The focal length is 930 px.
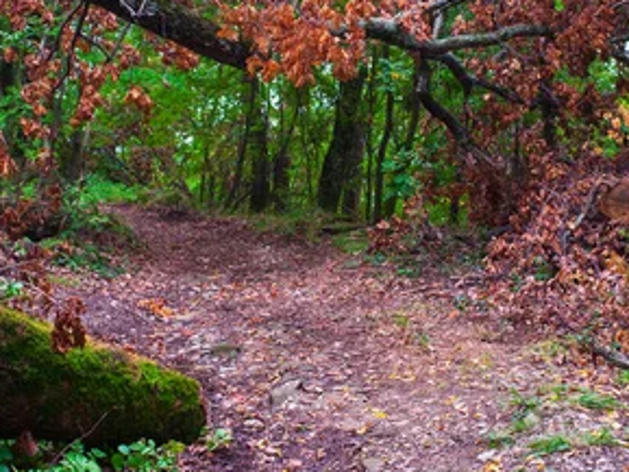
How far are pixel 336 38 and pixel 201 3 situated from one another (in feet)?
5.92

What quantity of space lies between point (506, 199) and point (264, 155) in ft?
25.3

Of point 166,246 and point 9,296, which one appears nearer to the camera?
point 9,296

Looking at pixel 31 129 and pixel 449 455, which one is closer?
pixel 449 455

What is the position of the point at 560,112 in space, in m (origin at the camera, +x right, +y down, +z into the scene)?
(2.72, -1.37, 10.12)

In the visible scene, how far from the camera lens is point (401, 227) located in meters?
10.7

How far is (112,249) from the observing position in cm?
1090

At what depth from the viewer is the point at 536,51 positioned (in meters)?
10.1

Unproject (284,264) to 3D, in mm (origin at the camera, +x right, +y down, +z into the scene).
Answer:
(-368, 338, 11479)

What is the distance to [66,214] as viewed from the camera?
1073cm

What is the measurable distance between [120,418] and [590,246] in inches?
200

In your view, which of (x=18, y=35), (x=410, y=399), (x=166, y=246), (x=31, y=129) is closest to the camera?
(x=410, y=399)

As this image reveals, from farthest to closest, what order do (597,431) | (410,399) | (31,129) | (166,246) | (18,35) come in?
(166,246)
(18,35)
(31,129)
(410,399)
(597,431)

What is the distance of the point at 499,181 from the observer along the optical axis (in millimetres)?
10341

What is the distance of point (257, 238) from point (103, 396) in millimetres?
8252

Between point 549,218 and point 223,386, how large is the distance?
11.7 ft

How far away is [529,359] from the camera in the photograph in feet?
22.0

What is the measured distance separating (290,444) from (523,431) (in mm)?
1429

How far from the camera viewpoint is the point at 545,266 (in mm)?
8654

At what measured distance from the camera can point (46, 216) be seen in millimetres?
10475

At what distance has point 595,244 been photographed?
331 inches

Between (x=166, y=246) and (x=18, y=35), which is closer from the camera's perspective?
(x=18, y=35)

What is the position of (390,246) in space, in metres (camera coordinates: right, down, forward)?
(0.89, 0.12, 10.83)
